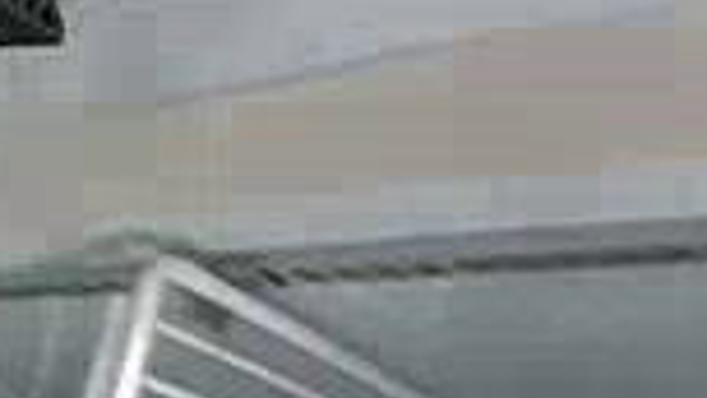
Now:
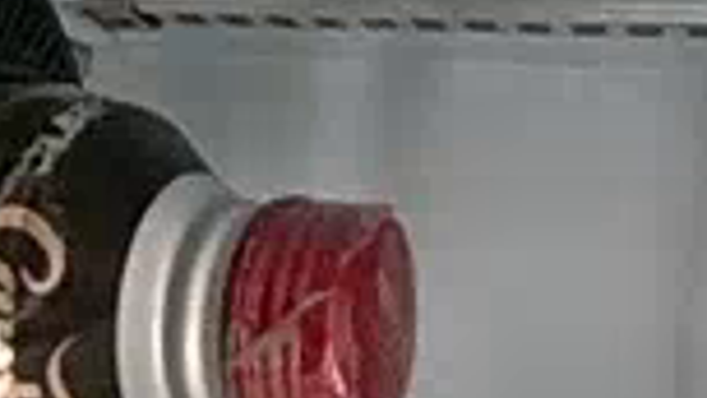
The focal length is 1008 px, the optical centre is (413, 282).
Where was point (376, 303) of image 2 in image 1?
out of view
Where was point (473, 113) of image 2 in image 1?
out of view
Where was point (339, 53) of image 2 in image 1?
out of view
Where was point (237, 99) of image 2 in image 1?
out of view
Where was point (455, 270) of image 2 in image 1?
out of view
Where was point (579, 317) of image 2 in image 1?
out of view
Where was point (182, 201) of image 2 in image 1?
out of view
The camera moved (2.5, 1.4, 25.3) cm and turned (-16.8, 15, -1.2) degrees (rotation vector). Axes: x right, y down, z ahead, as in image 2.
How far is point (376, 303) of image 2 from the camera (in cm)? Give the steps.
Same point in image 1: out of view, so can't triangulate
Estimated depth ≈ 15.0 cm
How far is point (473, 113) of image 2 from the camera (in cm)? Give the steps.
Same point in image 1: out of view, so can't triangulate
Estimated depth ≈ 29.0 cm
